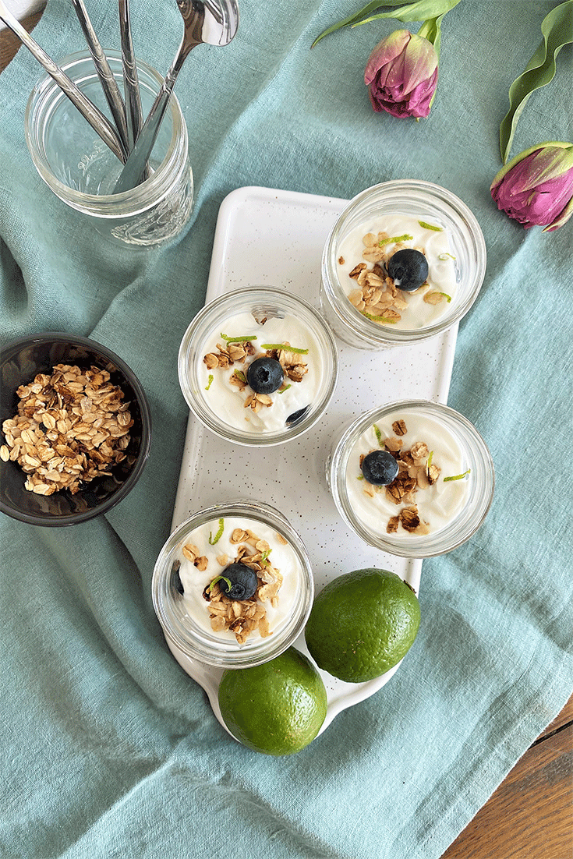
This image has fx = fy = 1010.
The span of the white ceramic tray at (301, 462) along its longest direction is 26.2 cm.
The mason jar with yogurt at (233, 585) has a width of 7.6 cm.
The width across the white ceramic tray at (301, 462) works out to 12.4 cm.
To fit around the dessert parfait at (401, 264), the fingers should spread 7.0 cm.
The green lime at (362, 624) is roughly 5.4 cm across.
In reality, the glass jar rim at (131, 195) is 7.5 cm wide.
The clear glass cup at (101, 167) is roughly 7.1 cm across.
